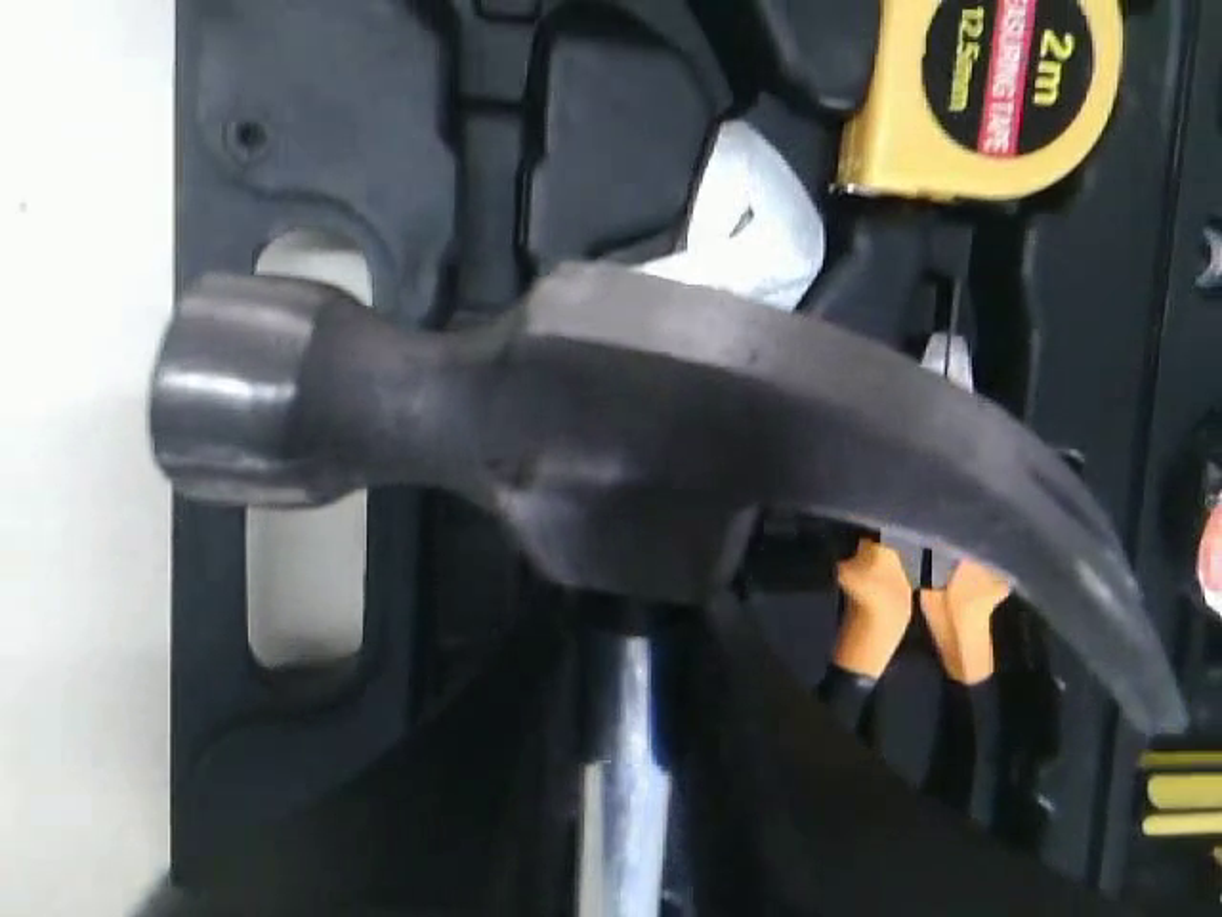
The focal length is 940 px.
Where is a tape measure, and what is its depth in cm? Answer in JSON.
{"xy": [990, 100], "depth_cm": 20.6}
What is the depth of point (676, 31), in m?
0.201
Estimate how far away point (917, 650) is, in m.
0.233
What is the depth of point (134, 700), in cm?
21.6
